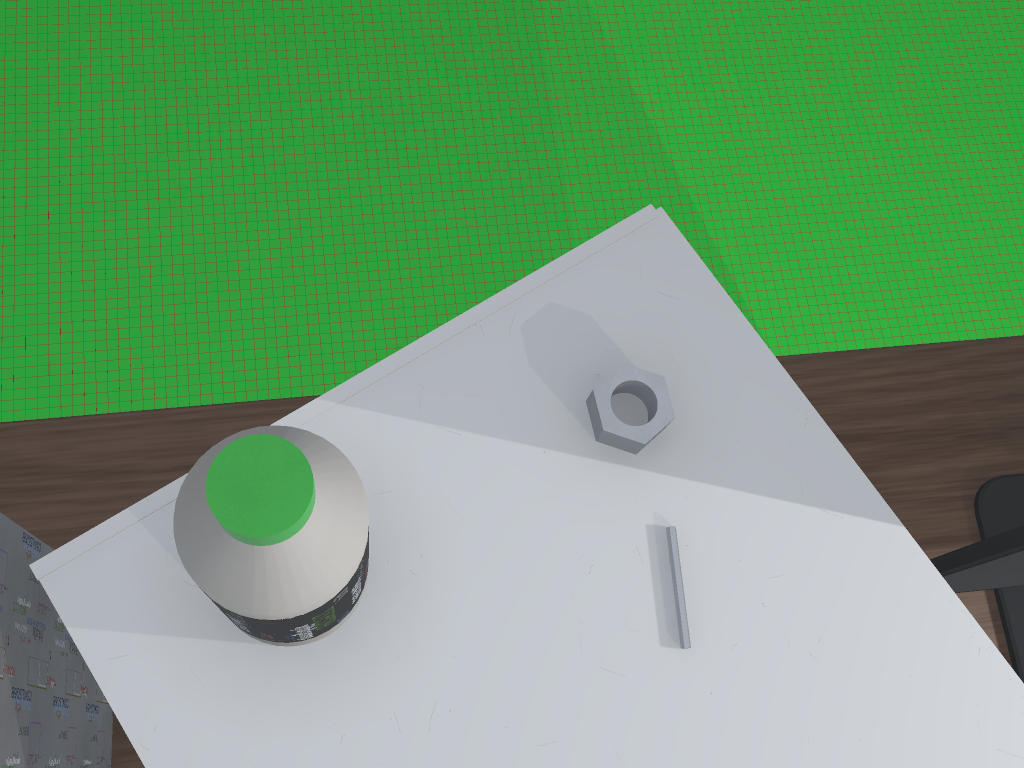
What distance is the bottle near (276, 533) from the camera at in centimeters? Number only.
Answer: 31.1
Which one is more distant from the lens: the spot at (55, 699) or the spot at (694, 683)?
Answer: spot at (55, 699)
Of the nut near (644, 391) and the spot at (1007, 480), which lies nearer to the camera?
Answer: nut near (644, 391)
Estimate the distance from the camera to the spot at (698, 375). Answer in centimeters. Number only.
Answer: 50.0
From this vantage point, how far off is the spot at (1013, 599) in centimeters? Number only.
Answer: 78.1
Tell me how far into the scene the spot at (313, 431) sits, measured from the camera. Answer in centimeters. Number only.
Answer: 47.0
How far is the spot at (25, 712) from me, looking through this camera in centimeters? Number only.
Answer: 51.4
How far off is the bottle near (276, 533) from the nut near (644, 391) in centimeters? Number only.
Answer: 21.5
